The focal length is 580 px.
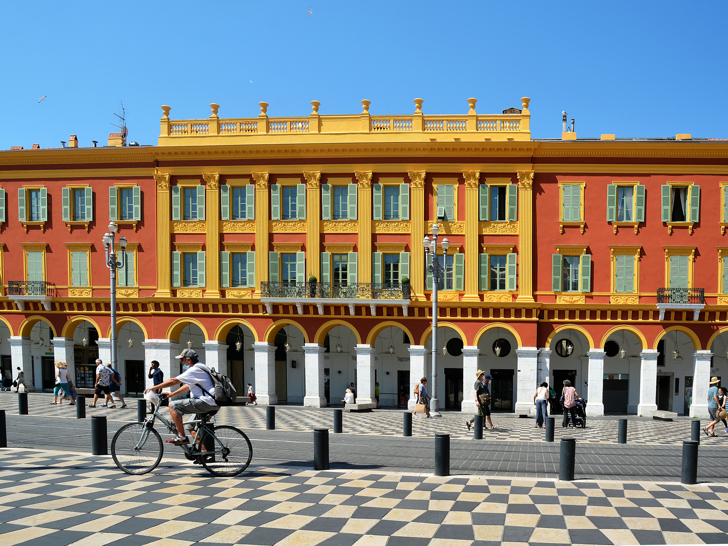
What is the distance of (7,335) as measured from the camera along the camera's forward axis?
34.4m

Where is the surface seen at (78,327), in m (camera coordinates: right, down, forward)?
(-16.99, 3.23, 34.50)

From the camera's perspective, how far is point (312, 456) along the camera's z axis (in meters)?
12.7

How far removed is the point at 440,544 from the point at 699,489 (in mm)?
5388

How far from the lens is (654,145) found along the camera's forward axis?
2849 cm

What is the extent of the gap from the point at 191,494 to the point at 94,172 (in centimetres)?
2741

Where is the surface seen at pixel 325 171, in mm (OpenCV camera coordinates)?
(-1988, -5280, 30066)

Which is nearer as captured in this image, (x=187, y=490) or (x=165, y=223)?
(x=187, y=490)

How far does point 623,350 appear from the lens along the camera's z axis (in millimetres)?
30335

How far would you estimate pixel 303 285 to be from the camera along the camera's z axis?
1176 inches

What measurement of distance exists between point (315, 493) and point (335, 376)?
79.1ft

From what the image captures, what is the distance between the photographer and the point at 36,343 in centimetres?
3450

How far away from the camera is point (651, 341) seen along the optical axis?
28.6 metres

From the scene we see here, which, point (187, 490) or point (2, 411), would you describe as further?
point (2, 411)

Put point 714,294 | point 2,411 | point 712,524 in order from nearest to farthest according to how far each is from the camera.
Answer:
1. point 712,524
2. point 2,411
3. point 714,294

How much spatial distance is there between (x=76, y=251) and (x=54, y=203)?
297 centimetres

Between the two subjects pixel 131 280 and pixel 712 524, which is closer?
pixel 712 524

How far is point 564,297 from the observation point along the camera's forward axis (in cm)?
2898

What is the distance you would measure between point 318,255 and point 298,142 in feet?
19.7

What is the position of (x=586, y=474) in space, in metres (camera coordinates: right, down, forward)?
(4.32, 3.92, 11.24)

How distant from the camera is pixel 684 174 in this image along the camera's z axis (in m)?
28.9

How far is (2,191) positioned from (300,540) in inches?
1304

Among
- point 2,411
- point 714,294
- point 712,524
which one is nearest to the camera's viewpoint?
point 712,524
